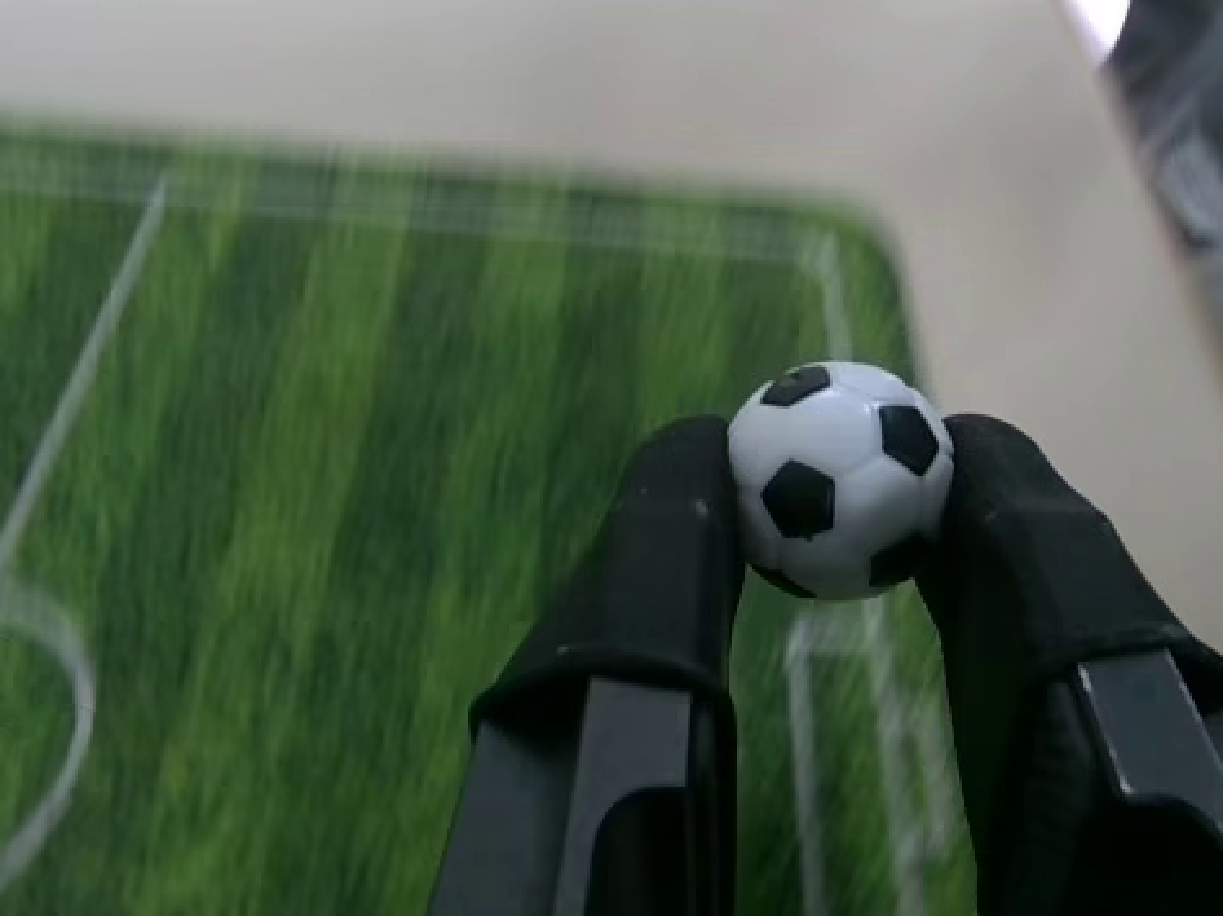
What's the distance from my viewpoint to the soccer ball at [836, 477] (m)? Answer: The soccer ball at [836, 477] sits about 0.084 m away.
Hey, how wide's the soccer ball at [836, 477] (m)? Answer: Best guess: 0.018 m.
